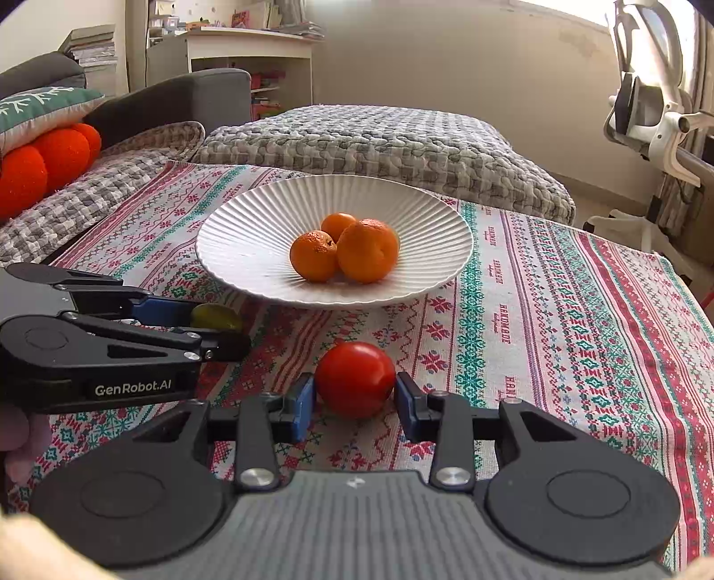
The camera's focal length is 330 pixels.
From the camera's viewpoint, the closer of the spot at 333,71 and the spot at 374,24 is the spot at 374,24.
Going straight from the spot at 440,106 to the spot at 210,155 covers 157 centimetres.
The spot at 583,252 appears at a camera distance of 31 centimetres.
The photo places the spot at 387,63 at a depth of 149 centimetres.
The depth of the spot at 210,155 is 45 centimetres.
